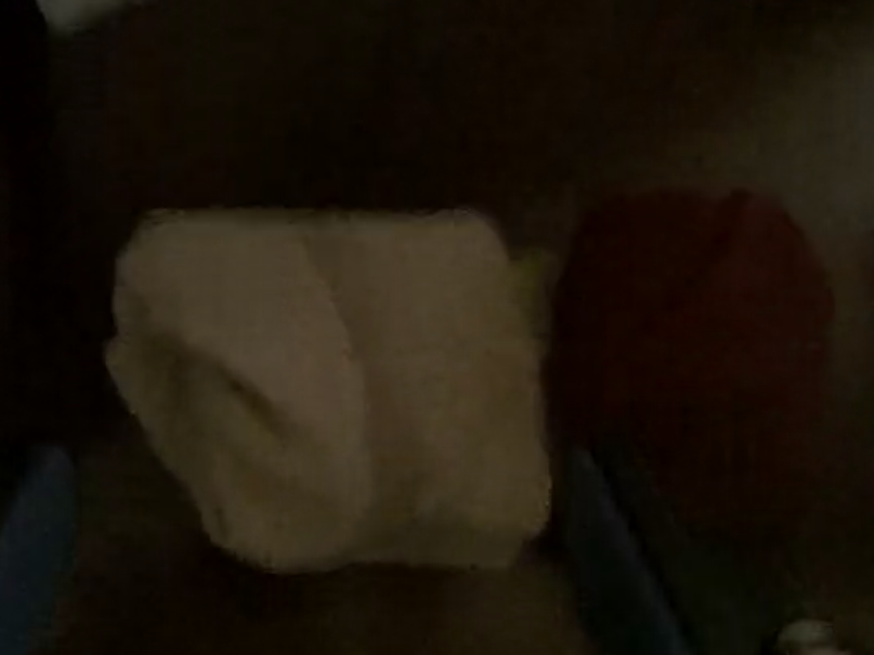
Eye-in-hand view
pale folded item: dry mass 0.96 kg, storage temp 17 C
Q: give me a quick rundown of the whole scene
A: A pale, folded, cloth-like item sits on a dark surface between two bluish gripper fingers. To its right is a dark red rounded item, with a small yellowish-green bit showing between the two. The rest of the view is mostly shadow.
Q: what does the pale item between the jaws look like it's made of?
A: It looks like soft folded fabric, though it's hard to be certain.
Q: Tell me which of the item at (342, 385) and the item at (668, 2) is more distant from the lens.
A: the item at (668, 2)
Q: Estimate how far the item at (342, 385) lies from the item at (668, 2) in the physical scene. (Unit: inches)
A: about 5.0 inches
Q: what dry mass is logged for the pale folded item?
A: The logged dry mass is 0.96 kg.
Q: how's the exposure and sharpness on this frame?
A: It's badly underexposed and quite soft, so fine detail is mostly lost.
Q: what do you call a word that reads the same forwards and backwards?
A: It's called a palindrome.
